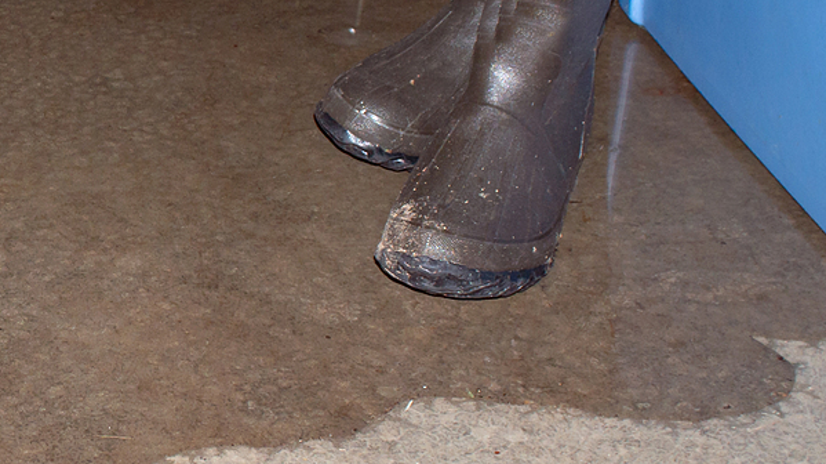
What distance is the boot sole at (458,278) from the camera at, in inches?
About 67.7 inches from the camera.
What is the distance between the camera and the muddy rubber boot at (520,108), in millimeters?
Close to 1775 millimeters.
